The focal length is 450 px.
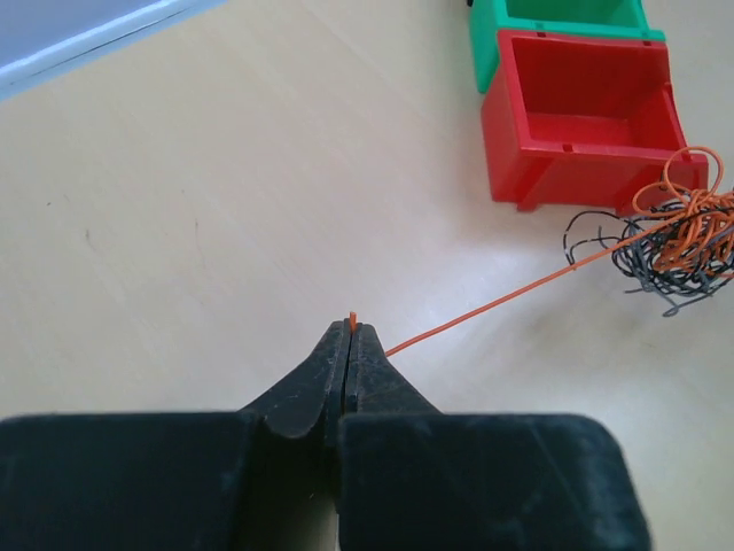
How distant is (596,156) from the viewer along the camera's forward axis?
0.310 metres

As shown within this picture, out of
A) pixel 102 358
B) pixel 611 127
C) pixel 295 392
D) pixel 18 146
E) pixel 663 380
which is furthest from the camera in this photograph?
pixel 611 127

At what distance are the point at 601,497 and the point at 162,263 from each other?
348 millimetres

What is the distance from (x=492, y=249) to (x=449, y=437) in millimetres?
346

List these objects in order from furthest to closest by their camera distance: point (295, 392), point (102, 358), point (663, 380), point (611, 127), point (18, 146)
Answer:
point (611, 127), point (18, 146), point (663, 380), point (102, 358), point (295, 392)

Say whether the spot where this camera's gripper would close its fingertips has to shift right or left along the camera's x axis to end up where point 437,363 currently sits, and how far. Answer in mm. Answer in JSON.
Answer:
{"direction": "right", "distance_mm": 54}

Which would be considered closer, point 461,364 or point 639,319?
point 461,364

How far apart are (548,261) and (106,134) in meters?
0.381

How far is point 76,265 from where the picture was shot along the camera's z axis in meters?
0.326

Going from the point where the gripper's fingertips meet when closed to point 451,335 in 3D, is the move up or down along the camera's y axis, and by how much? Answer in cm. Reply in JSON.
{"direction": "down", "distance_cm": 2.4}

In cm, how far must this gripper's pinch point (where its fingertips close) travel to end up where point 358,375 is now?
5.3

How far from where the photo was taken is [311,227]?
0.355m

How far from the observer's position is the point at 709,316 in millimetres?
359

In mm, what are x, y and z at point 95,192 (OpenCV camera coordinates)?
(-216, -71, 350)

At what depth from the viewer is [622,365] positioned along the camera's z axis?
1.103 ft

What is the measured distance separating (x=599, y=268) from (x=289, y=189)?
262 mm

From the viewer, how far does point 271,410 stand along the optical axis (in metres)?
0.078

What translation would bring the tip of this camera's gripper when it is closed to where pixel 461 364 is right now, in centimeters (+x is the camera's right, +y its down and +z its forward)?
(7.2, 4.4, 17.6)

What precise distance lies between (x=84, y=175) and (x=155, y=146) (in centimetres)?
5.9

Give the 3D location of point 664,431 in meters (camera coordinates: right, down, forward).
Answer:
(0.213, 0.108, 0.321)

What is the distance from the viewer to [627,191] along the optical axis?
361 millimetres

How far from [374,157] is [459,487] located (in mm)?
376

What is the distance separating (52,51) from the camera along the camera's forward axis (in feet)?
1.314

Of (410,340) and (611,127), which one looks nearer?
(410,340)

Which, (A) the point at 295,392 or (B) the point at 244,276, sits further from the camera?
(B) the point at 244,276

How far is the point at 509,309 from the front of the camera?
13.58 inches

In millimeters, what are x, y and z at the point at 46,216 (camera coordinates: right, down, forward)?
(-247, -50, 339)
